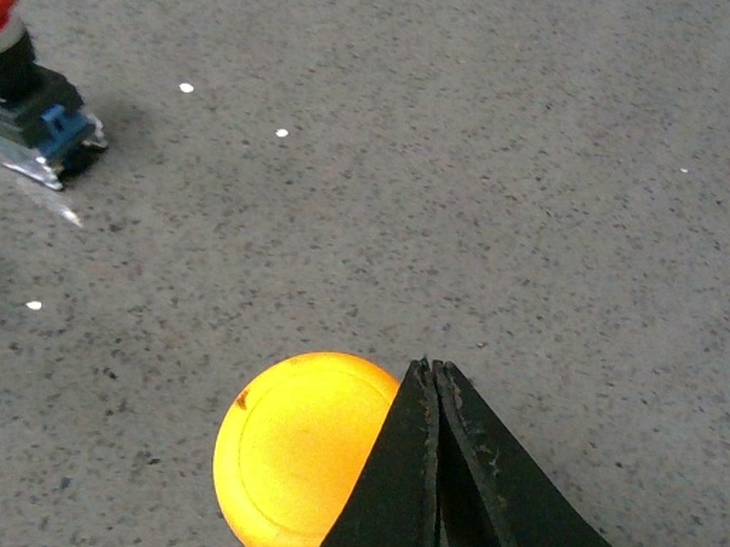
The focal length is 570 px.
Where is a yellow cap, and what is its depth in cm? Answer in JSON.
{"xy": [300, 431], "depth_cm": 9.8}
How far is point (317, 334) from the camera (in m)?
0.195
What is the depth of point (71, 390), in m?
0.183
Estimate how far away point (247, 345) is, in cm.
19.2
